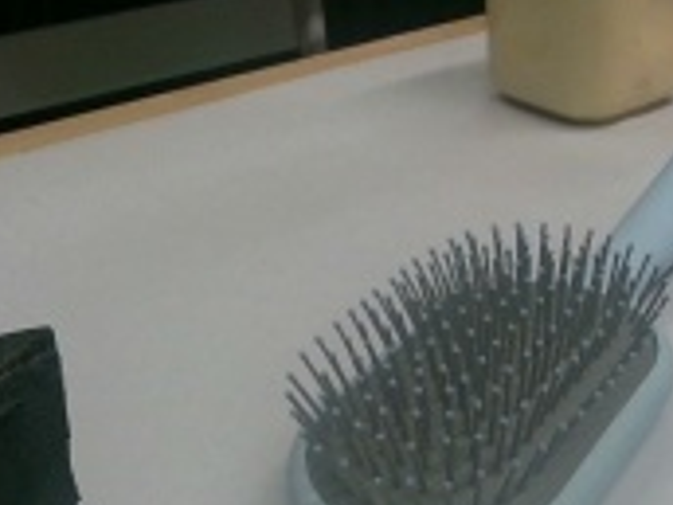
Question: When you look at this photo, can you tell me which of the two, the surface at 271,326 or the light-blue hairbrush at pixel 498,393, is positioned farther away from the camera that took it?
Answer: the surface at 271,326

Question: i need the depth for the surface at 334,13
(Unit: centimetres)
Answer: 246.5 centimetres

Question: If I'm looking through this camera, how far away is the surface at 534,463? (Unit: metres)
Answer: 0.177 metres

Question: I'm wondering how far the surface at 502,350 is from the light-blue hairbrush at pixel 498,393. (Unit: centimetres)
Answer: 1.5 centimetres

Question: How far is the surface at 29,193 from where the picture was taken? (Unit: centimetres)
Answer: 40.0 centimetres

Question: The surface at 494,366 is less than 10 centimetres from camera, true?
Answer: no

